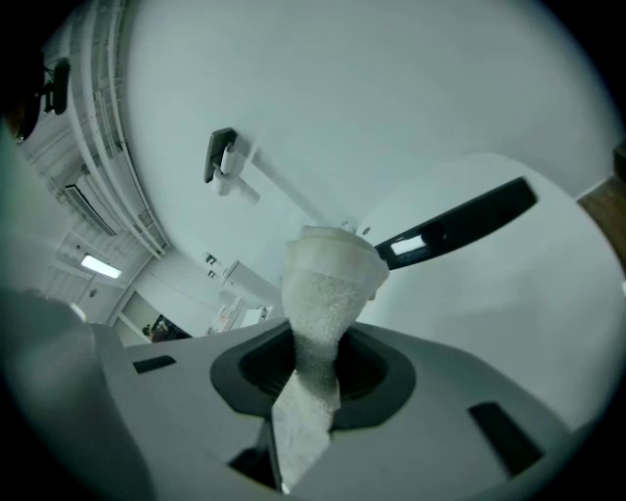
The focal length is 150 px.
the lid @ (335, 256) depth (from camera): 8 cm.
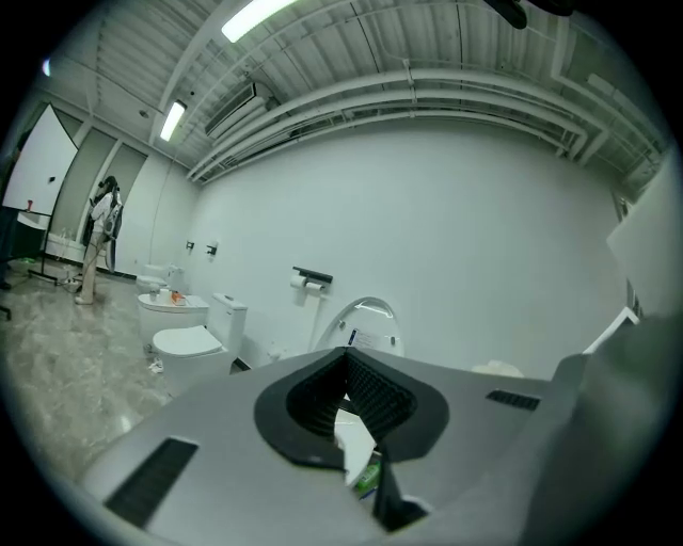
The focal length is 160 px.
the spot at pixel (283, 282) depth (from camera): 124 cm.
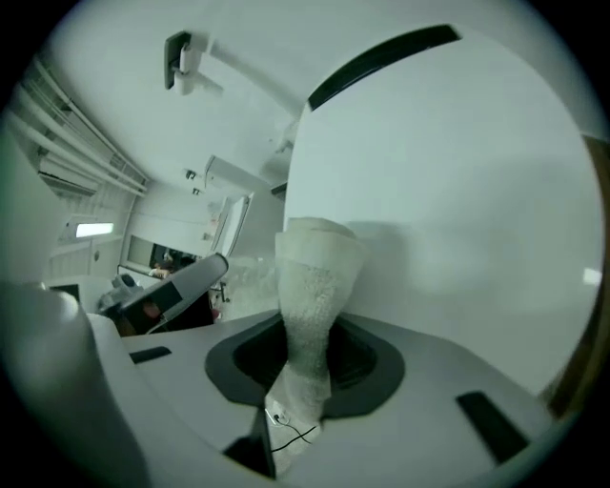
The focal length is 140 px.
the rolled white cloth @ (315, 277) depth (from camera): 8 cm.
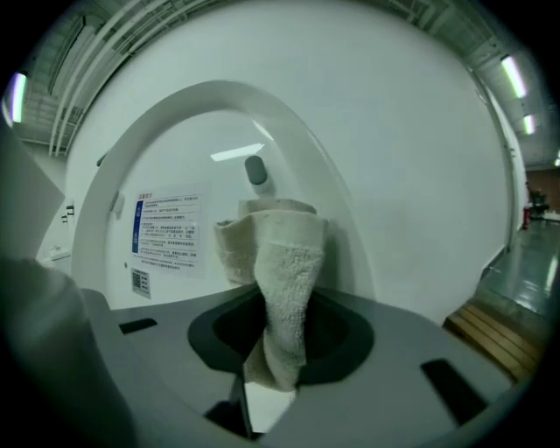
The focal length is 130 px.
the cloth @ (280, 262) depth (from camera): 8 cm.
